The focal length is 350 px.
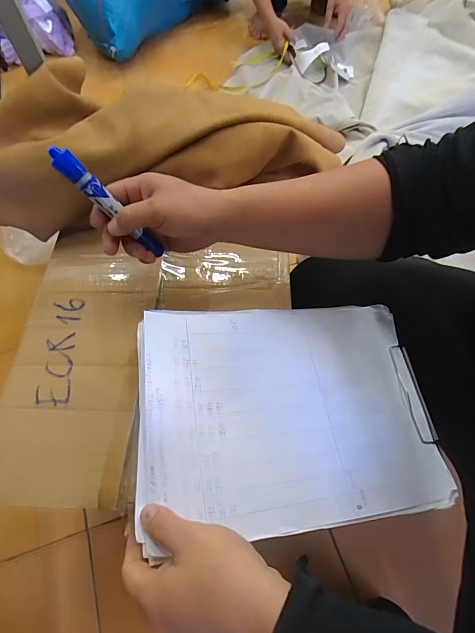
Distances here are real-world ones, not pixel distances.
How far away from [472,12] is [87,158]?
5.417 ft

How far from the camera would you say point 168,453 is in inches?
11.90

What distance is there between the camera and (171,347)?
340 millimetres

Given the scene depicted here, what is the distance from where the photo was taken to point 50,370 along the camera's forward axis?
1.257ft

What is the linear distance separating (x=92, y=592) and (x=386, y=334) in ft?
2.055

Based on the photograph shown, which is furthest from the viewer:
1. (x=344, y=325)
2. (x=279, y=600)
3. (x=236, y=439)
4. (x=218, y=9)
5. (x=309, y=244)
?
(x=218, y=9)

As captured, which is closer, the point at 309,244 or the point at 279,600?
the point at 279,600

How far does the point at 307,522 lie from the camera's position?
0.300 meters

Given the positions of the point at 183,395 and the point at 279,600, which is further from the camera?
the point at 183,395

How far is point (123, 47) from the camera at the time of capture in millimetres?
1145

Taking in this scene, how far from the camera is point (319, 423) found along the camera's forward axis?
1.129ft

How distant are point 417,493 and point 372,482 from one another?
4.6 cm

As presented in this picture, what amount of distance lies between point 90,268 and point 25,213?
10.0 centimetres

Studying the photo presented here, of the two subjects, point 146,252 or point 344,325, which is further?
point 344,325

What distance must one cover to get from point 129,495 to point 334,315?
0.288 meters

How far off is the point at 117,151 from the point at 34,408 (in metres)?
0.305

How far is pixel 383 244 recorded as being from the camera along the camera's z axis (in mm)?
340

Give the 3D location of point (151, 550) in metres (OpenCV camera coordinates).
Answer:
(-0.065, 0.176, 0.260)

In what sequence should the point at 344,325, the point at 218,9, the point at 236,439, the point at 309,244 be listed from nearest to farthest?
1. the point at 236,439
2. the point at 309,244
3. the point at 344,325
4. the point at 218,9

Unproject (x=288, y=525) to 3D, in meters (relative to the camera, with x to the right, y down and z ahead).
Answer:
(0.044, 0.180, 0.297)

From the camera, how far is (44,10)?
1133 millimetres

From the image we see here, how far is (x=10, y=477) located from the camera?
1.059 feet

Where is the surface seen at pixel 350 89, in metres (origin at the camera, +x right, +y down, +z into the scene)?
(0.372, -0.744, 1.135)
